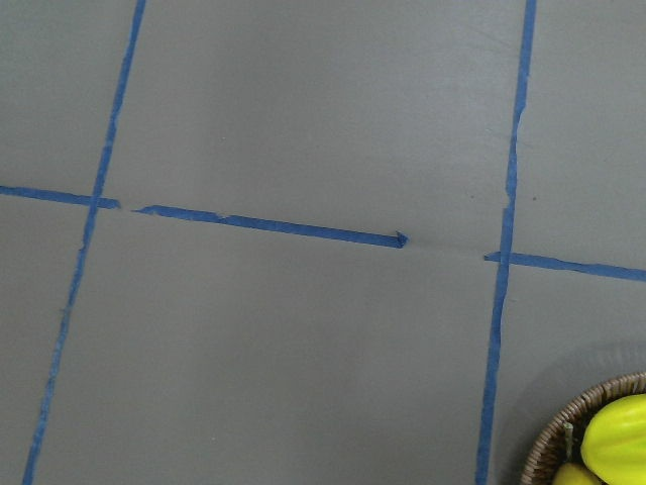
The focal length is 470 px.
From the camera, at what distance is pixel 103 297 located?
44.6 centimetres

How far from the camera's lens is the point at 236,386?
16.61 inches

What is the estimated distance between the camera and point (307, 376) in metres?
0.418

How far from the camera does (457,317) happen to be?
16.35 inches

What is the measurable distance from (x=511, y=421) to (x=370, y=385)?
122 millimetres

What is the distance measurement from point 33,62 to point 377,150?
0.379m

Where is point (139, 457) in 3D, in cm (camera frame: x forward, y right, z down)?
(41.9, -16.6, 19.4)

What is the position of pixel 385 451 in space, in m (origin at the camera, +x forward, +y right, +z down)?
(0.402, 0.052, 0.181)

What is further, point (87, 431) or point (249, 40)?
point (249, 40)

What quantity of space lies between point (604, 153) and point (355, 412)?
0.326 m

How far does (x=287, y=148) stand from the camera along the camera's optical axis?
45.6 centimetres

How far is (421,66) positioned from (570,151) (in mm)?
161

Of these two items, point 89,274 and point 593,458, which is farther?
point 89,274

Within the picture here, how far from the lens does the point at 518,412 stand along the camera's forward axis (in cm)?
39.7

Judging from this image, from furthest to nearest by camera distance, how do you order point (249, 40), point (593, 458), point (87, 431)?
point (249, 40)
point (87, 431)
point (593, 458)

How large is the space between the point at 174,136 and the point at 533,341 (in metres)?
0.389

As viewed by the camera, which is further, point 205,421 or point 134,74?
point 134,74

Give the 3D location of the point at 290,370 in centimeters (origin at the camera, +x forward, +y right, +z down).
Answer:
(42.0, -3.1, 11.6)

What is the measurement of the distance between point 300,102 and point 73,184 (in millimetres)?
242

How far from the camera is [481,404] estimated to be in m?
0.401

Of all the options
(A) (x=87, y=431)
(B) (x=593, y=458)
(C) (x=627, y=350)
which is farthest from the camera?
(A) (x=87, y=431)

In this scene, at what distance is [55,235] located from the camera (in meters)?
0.461

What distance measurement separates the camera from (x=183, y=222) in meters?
0.452
